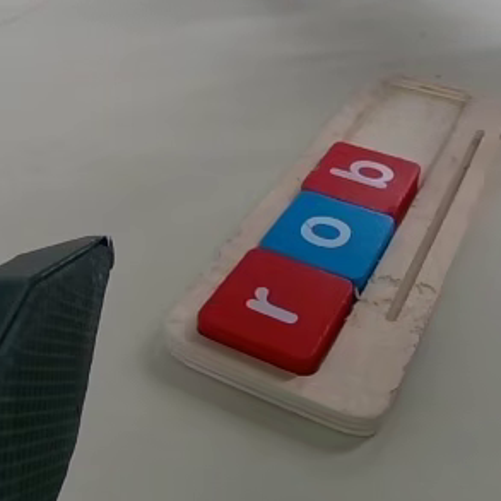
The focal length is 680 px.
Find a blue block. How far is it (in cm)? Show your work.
Pixel: (337, 236)
Endpoints: (283, 213), (381, 256)
Size in pixels = √((381 − 283)² + (256 − 213)²) = 107 px
Real size ≈ 3.4 cm
Distance from the camera = focal length × real size ÷ size in pixels = 680 × 3.4 ÷ 107 = 21.6 cm
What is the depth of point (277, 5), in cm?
38.2
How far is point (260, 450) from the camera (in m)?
0.161
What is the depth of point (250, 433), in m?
0.164
